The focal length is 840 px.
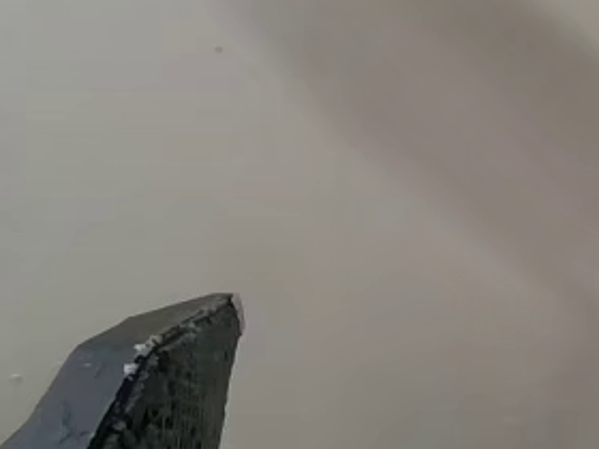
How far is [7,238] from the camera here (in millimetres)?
127

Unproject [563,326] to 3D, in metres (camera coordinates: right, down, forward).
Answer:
(0.040, 0.016, 0.125)

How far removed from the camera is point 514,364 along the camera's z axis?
0.396 feet

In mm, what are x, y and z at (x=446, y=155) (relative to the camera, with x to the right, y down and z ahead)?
(24, -12, 139)

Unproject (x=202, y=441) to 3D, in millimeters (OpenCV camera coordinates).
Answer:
(-10, 23, 91)

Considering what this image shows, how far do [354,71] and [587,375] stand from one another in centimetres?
6.5

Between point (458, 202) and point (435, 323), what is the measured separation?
2.3 cm

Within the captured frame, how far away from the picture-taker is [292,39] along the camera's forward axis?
0.149 metres

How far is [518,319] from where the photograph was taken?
0.125 m

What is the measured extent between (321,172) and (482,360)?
40 mm

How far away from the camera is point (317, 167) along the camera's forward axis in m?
0.136

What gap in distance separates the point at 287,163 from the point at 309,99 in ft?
0.044

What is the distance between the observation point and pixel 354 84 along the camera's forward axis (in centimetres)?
14.5

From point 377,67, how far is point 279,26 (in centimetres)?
1.9

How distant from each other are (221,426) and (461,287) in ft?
0.149

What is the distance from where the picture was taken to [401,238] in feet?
0.430

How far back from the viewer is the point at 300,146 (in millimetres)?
138

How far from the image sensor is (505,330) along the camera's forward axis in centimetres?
12.4
